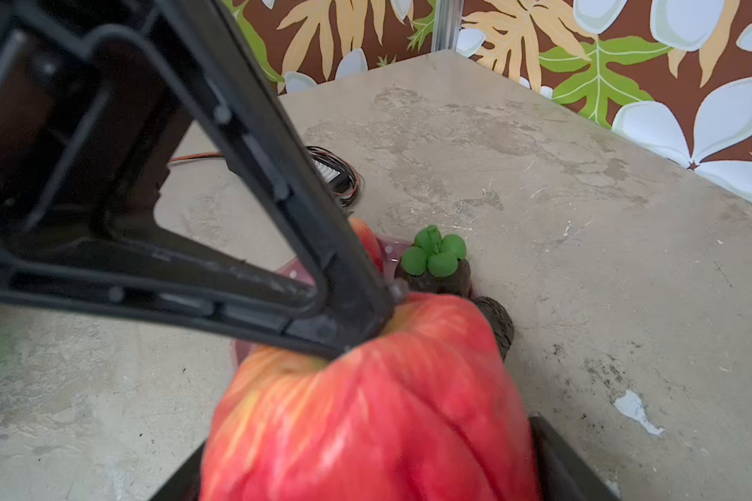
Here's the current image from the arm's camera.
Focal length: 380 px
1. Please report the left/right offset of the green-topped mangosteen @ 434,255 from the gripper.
0.04 m right.
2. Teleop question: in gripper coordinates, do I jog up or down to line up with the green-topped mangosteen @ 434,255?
Down.
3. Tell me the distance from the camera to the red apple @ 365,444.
0.06 m.
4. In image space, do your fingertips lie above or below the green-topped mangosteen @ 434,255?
Below.
